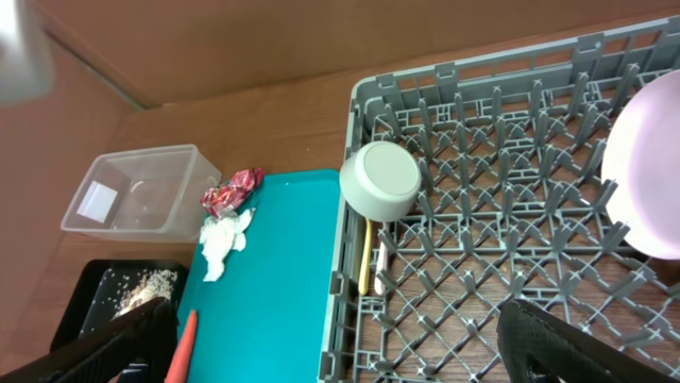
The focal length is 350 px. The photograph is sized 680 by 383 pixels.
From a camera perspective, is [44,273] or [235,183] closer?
[235,183]

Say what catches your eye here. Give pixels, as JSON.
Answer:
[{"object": "clear rectangular plastic tub", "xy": [160, 176]}]

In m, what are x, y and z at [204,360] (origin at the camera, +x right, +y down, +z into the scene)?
(-0.215, 0.277, 0.559)

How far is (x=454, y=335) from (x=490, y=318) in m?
0.050

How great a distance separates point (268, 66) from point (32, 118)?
0.578 metres

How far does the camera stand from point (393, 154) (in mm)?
477

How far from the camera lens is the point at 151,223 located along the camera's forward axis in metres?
0.754

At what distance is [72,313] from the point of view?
688 mm

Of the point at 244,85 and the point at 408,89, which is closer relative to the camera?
the point at 408,89

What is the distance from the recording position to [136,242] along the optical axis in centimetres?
74.3

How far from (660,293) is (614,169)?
14.3 cm

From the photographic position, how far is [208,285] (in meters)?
0.622

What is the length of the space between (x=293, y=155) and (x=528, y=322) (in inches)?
24.94

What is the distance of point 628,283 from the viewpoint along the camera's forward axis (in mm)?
334

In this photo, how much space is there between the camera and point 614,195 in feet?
1.307

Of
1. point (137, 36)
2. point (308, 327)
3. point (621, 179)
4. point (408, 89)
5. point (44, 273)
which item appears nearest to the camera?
point (621, 179)

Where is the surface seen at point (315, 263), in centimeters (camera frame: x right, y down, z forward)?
(-3.5, 11.9, 56.3)

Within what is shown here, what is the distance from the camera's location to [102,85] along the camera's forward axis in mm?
942
